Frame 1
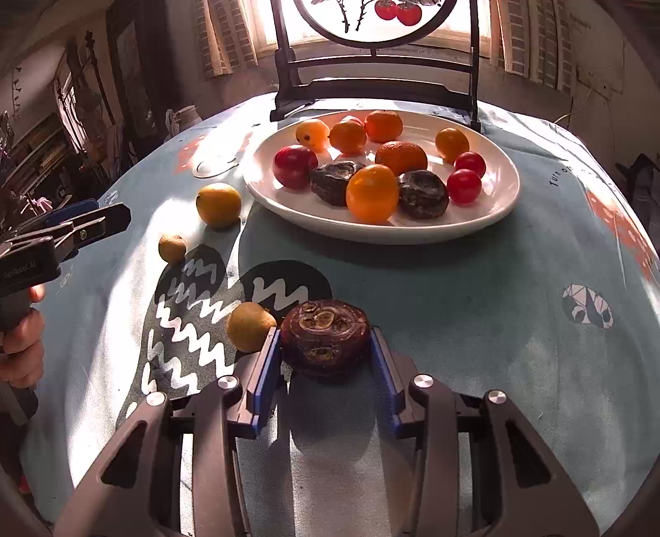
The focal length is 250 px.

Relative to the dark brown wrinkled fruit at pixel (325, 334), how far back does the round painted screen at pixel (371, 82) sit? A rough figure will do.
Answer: 24 centimeters
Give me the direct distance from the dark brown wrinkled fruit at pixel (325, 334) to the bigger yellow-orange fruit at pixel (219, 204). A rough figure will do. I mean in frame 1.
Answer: 14 centimeters
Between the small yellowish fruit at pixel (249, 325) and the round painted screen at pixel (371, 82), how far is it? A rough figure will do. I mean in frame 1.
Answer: 44 centimeters
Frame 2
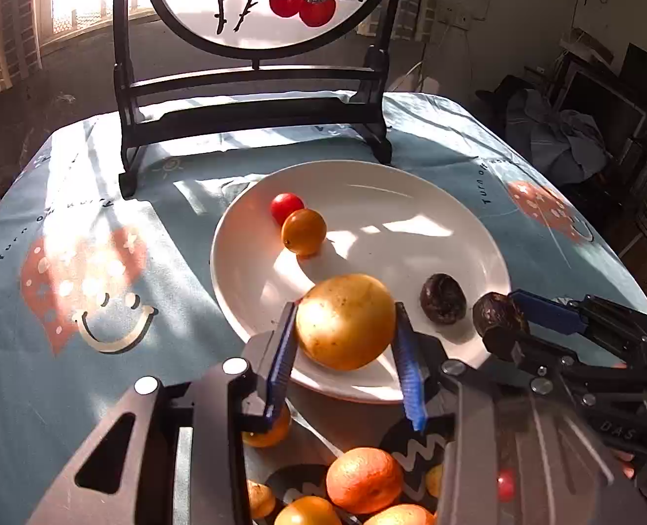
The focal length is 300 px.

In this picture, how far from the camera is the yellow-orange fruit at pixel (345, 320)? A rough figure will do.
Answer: 10 centimeters
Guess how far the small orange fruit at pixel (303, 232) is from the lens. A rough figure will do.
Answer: 24 centimeters
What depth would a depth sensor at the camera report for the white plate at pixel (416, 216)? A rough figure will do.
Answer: 31 centimeters
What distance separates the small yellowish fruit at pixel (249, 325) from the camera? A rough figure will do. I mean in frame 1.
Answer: 12 centimeters
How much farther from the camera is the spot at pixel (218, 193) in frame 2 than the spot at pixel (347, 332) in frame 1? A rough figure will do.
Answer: 19 centimeters
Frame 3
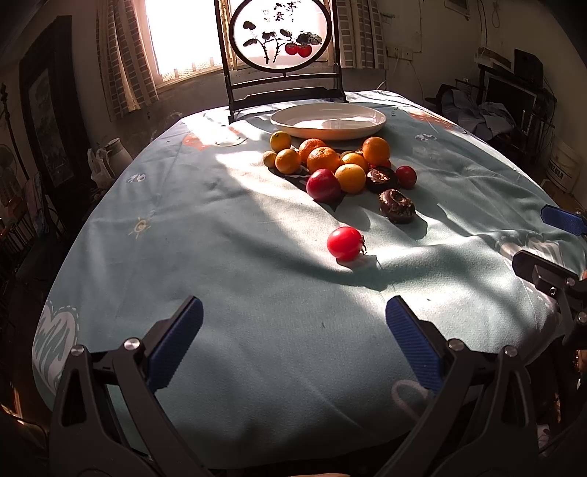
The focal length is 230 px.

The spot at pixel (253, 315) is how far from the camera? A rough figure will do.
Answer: 17 centimeters
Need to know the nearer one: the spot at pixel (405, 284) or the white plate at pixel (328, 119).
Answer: the spot at pixel (405, 284)
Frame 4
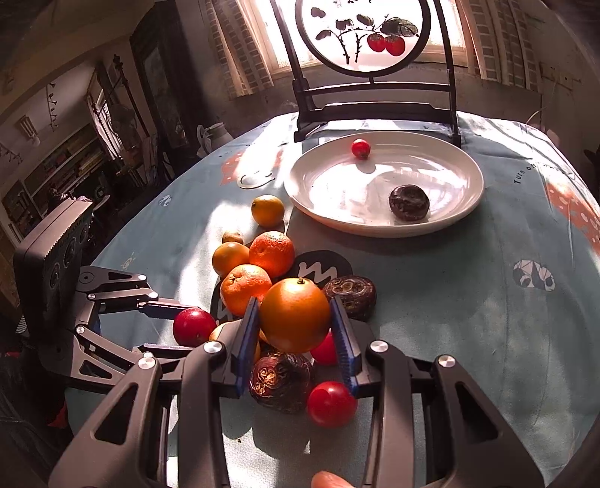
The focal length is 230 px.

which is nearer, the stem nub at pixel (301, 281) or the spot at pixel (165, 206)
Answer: the stem nub at pixel (301, 281)
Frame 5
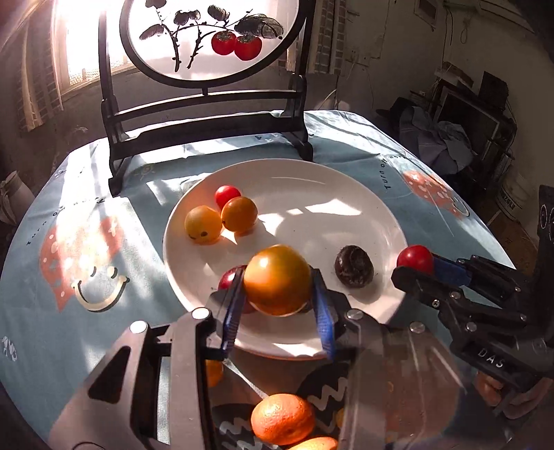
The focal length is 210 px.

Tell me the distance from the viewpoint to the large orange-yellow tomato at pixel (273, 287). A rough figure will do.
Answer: 10 centimeters
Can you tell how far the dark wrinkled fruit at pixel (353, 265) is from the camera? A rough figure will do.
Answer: 19 centimeters
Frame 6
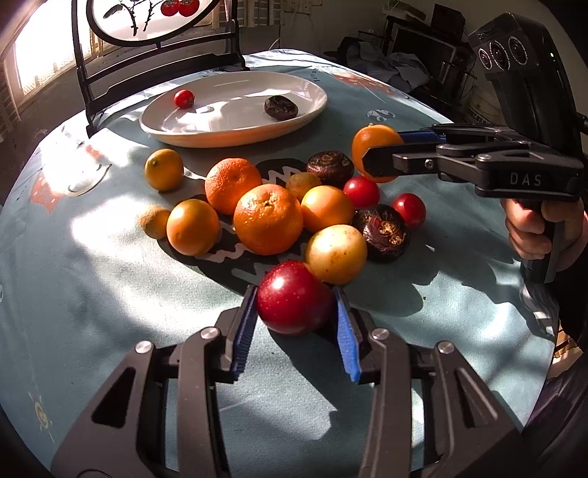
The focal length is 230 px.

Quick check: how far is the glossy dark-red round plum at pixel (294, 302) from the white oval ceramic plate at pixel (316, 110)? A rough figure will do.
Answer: 20 centimeters
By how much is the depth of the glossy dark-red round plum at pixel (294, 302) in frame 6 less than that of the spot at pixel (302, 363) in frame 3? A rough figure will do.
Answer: 3 centimeters
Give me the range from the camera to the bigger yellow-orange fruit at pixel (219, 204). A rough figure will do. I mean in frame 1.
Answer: 19 centimeters
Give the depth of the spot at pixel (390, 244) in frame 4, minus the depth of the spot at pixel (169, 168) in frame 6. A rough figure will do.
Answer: 4 centimeters
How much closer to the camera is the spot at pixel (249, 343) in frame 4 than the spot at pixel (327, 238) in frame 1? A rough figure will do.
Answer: 9 centimeters
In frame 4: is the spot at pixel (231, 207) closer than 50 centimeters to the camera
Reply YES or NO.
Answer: YES
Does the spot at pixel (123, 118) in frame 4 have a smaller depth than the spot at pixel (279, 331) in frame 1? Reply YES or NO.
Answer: NO
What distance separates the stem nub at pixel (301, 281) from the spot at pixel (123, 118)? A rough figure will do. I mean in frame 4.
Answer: 258 centimeters
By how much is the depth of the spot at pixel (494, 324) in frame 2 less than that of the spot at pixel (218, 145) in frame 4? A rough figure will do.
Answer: 87 centimeters
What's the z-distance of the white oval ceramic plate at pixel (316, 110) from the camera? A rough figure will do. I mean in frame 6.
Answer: 22 centimeters
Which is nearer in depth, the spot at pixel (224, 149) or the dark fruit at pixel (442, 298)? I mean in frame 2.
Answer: the dark fruit at pixel (442, 298)
